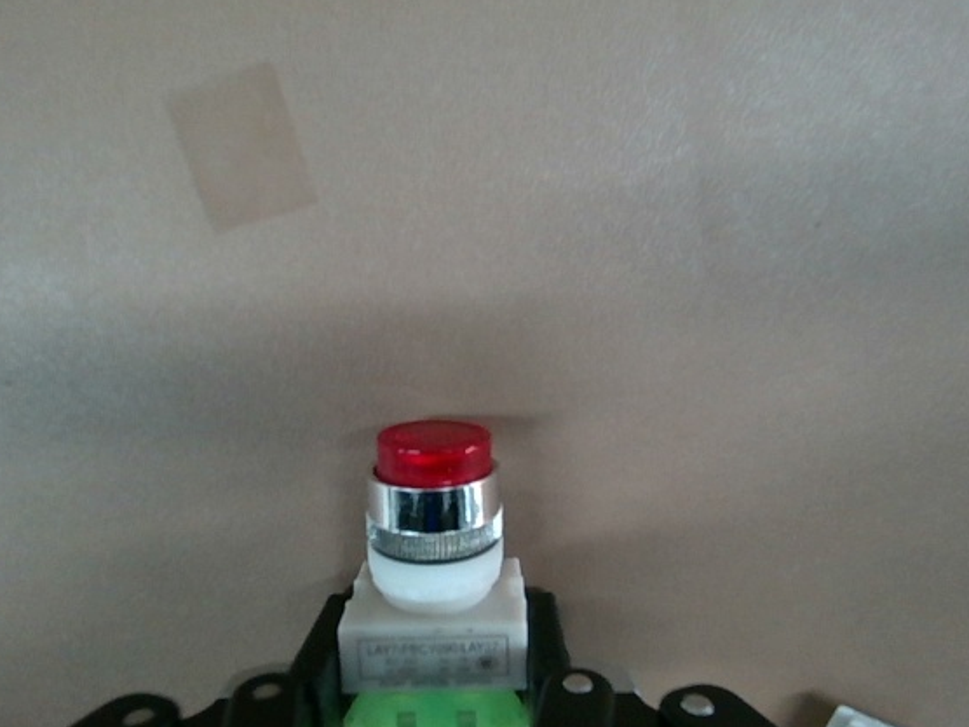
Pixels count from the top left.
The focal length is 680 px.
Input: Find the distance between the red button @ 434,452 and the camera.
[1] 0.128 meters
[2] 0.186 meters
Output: 1
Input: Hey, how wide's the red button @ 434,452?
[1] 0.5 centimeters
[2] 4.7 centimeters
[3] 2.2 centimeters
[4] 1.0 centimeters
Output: 3
